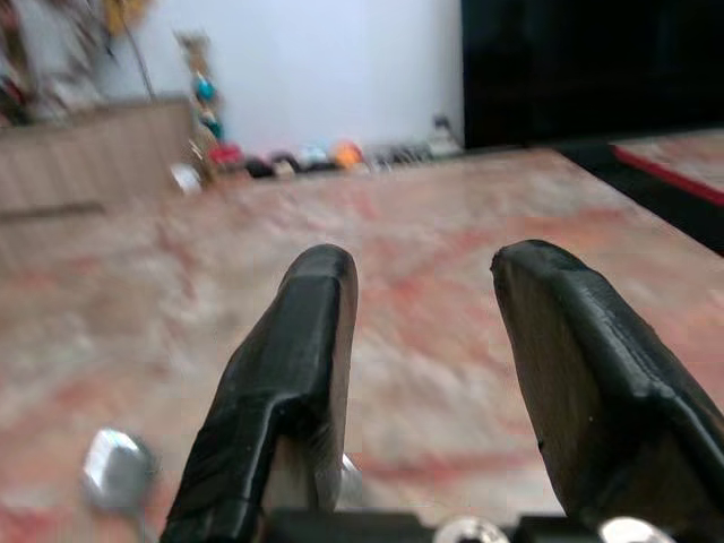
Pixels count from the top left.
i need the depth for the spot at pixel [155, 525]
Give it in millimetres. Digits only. 249
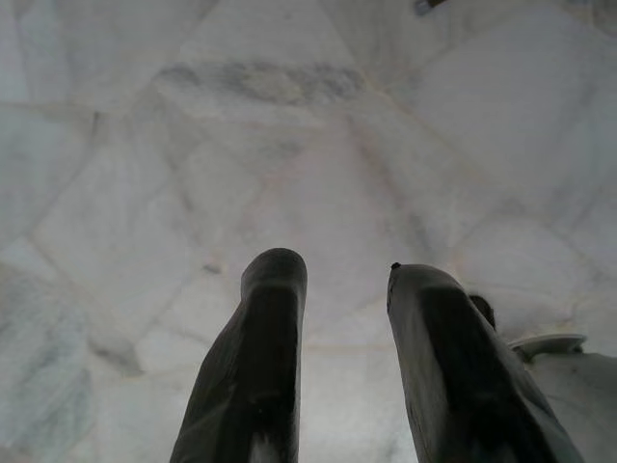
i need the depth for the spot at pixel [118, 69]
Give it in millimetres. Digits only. 796
